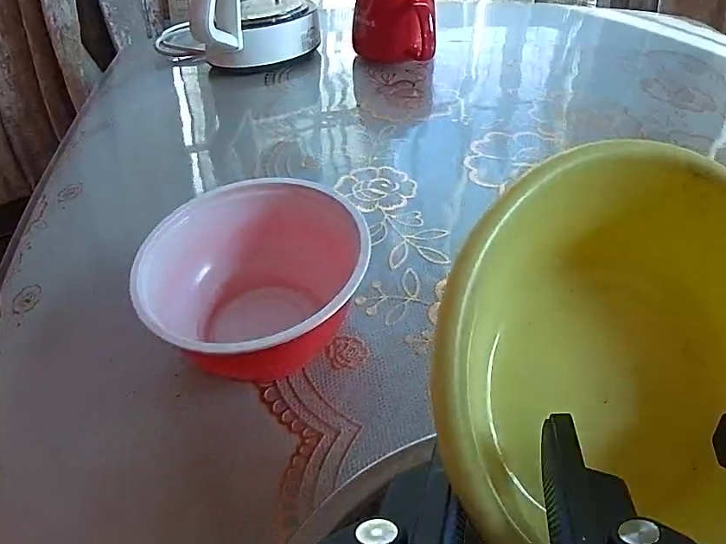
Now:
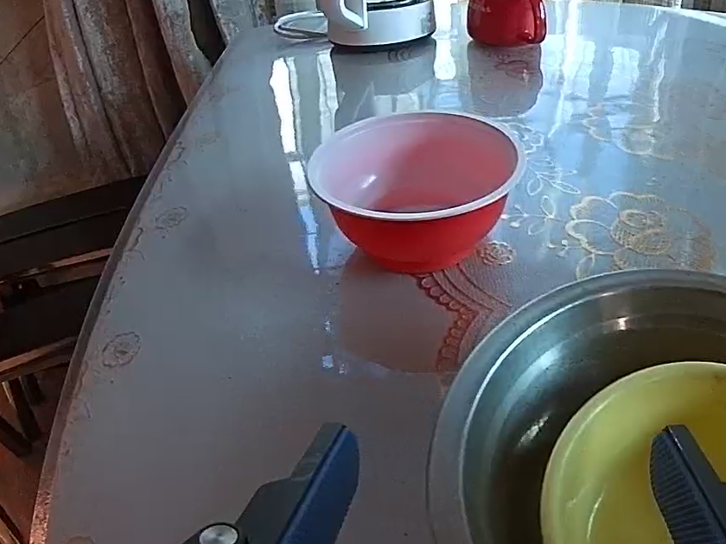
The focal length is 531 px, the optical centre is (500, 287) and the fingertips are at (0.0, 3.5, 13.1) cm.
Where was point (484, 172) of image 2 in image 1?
[326, 266]
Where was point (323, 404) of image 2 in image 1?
out of view
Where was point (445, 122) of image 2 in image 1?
[290, 195]
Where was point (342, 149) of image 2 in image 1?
[173, 240]
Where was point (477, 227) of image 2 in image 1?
[317, 340]
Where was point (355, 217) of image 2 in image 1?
[179, 347]
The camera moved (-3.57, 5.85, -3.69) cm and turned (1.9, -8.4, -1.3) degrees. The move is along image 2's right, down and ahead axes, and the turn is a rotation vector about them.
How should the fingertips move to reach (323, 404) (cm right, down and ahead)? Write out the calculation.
Match in image 1: out of view, so can't triangulate
Estimated depth ~ 22.0 cm
Right of the camera ~ -7.8 cm
Down from the camera ~ 5.1 cm
From the fingertips = (right, down, depth) - fingertips = (-7.8, 5.1, 22.0) - (0.0, 3.5, 13.1) = (-7.8, 1.6, 8.9) cm
If I closed now, would that point be between the fingertips? no
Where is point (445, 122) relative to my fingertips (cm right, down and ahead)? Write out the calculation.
Match in image 1: (290, 195)
Lens distortion: large, but it has little effect on this depth
Without the rotation = (290, 195) rotated by (-1.9, 8.4, 1.3) degrees = (378, 213)
Parallax in y = 213 - 122 = 91 px
Pixels from centre = 213 - 287 = -74 px
Depth = (focal length * move down - pixels from centre * move ahead) / parallax = (531 * 5.85 - (-74) * (-3.69)) / 91 = (3106.35 - 273.06) / 91 = 2833.29 / 91 = 31.1 cm
Right of the camera ~ -3.4 cm
Down from the camera ~ -10.1 cm
From the fingertips = (right, down, depth) - fingertips = (-3.4, -10.1, 31.1) - (0.0, 3.5, 13.1) = (-3.4, -13.6, 18.0) cm
If I closed now, would that point be between the fingertips? no
